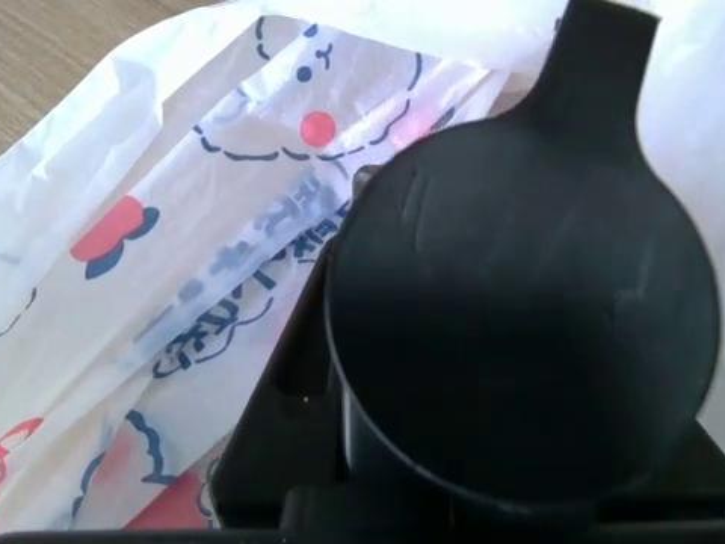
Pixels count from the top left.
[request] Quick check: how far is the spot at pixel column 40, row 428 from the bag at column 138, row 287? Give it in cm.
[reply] Estimated: 5.4 centimetres.
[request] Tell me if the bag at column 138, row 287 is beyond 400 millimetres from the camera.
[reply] nope
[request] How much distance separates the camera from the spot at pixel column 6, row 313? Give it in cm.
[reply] The camera is 15.6 centimetres from the spot at pixel column 6, row 313.
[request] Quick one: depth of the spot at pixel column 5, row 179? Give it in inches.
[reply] About 6.5 inches from the camera.
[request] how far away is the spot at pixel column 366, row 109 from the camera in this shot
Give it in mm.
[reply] The camera is 187 millimetres from the spot at pixel column 366, row 109.
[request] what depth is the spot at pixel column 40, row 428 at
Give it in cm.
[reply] It's roughly 16.6 centimetres from the lens.
